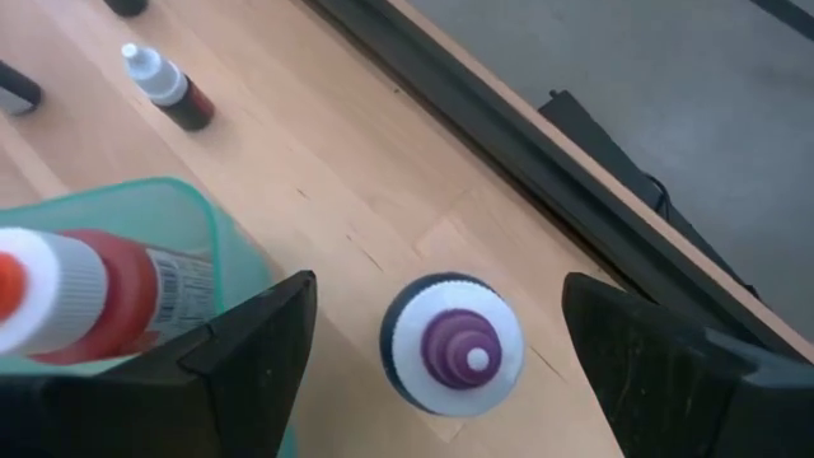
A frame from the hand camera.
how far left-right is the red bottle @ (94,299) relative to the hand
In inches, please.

3.2 inches to the left

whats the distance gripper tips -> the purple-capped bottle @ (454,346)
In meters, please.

0.034 meters

